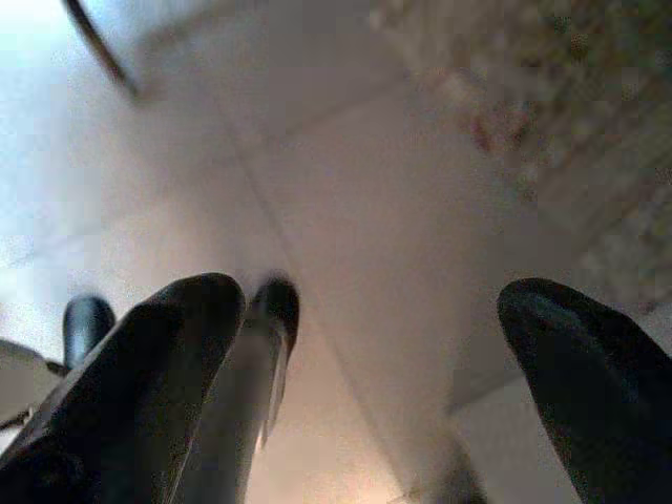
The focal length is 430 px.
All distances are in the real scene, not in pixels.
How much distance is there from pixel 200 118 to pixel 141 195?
0.145 meters

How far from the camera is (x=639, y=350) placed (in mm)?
67

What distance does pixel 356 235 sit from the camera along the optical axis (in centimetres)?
63.5

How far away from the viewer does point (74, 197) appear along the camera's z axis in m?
0.622

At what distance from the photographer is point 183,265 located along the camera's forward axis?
62.7 centimetres

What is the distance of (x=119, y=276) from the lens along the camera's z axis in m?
0.624

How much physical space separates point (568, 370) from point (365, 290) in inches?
22.10

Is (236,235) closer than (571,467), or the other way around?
(571,467)

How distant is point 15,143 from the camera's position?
2.035 ft

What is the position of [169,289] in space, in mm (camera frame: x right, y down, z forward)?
(-35, 9, 88)

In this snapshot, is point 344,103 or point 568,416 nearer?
point 568,416

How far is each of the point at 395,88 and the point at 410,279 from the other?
292mm

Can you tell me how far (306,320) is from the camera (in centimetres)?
63.2

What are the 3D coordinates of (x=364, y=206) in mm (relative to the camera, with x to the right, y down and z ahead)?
(43, -62, 636)

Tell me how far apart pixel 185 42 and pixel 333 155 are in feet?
0.906

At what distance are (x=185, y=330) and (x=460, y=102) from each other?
2.175ft

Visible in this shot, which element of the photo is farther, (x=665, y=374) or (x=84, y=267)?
(x=84, y=267)

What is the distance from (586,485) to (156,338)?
0.252 ft

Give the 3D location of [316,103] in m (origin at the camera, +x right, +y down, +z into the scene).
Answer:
(-0.029, -0.217, 0.632)

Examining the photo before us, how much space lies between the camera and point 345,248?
634 millimetres

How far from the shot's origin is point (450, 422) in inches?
25.65
